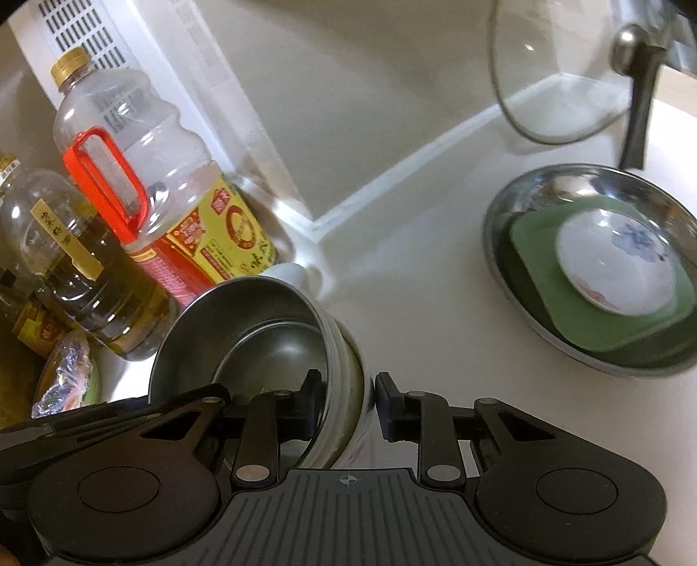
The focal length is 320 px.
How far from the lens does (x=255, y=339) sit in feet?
0.59

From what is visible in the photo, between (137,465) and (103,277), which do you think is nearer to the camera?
(137,465)

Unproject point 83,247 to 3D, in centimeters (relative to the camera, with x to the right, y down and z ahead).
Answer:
(-25.2, -5.1, 23.5)

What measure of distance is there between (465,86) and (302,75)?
0.586ft

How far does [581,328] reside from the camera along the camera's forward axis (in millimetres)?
168

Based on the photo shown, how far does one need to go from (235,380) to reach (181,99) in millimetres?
351

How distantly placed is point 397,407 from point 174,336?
120 mm

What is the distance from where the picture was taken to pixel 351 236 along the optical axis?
26.4 centimetres

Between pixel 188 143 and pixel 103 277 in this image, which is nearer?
pixel 188 143

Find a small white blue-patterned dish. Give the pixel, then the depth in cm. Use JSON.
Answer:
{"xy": [614, 261], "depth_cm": 18.7}

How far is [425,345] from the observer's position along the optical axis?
22.1cm

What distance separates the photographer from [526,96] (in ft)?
1.00

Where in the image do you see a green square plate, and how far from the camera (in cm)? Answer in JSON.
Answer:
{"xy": [544, 243], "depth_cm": 21.6}

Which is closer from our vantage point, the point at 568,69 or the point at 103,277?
the point at 103,277

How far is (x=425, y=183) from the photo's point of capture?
10.97 inches

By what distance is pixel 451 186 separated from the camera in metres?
0.30

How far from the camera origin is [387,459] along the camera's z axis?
0.593 feet

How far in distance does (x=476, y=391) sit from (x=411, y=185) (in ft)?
0.59

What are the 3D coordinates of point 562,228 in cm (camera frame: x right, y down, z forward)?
(16.5, -5.6, 20.6)
